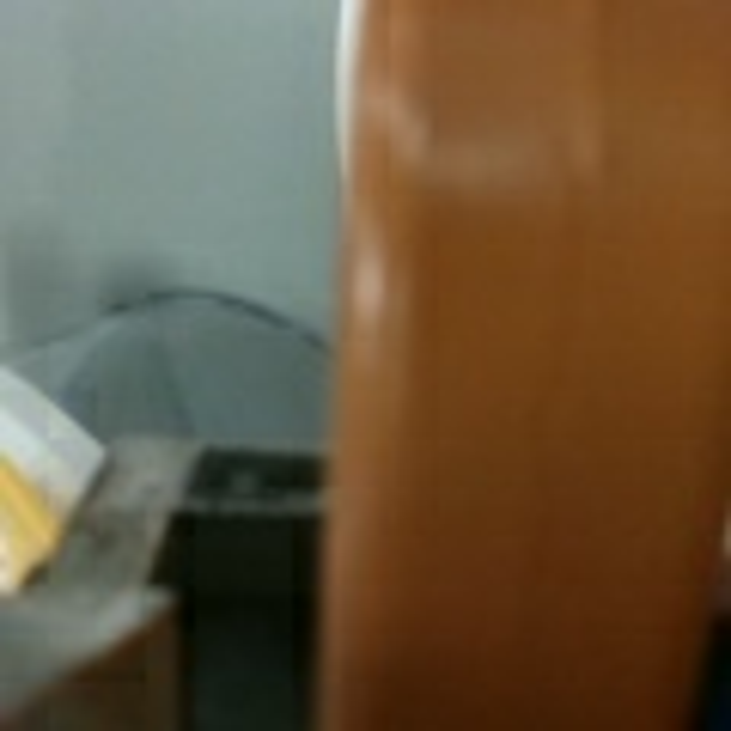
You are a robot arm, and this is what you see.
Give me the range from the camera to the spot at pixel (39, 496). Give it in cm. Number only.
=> 17.4
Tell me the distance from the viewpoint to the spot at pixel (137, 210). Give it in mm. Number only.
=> 297
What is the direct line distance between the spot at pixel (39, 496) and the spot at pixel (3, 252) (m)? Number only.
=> 0.208
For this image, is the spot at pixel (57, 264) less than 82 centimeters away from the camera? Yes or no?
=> yes
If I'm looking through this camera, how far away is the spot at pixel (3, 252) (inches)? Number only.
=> 13.8
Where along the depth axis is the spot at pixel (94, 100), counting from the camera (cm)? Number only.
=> 29.8
